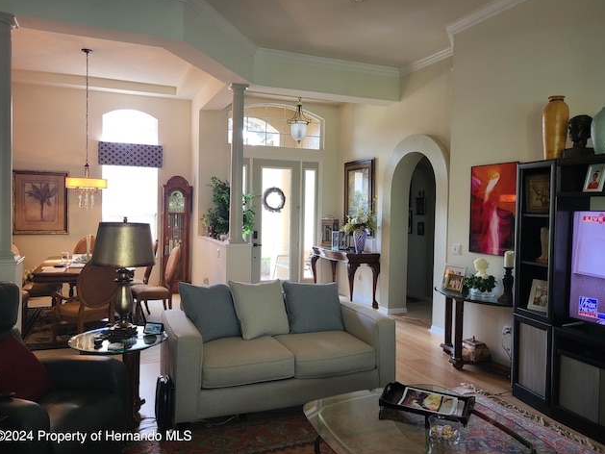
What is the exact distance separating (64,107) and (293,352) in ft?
19.7

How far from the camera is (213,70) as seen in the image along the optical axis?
16.7ft

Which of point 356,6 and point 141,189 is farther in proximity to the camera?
point 141,189

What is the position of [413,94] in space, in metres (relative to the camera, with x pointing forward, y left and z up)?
(6.17, -1.46, 1.74)

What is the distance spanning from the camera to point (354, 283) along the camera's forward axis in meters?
7.68

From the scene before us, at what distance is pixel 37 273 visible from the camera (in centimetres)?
493

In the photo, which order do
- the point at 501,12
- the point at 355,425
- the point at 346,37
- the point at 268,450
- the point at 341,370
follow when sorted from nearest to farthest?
the point at 355,425 < the point at 268,450 < the point at 341,370 < the point at 501,12 < the point at 346,37

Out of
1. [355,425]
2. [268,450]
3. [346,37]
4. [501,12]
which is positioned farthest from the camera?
[346,37]

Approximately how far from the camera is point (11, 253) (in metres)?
3.78

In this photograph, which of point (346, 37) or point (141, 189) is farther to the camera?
point (141, 189)

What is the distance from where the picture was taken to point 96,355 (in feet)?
9.16

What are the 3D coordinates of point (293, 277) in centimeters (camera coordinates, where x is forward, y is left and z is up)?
(808, 15, -87)

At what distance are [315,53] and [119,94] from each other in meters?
3.55

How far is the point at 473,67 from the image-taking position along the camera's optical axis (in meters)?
4.71

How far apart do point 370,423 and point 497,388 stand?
2117mm

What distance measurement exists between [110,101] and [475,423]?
7.12m

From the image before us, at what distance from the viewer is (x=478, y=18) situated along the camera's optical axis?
4599mm

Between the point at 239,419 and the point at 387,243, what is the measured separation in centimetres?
397

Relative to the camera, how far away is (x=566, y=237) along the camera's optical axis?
3387 millimetres

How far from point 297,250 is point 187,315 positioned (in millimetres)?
4696

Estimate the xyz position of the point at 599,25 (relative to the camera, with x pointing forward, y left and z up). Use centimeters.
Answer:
(352, -224, 152)

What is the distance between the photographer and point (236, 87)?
559cm

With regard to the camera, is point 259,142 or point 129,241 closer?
point 129,241
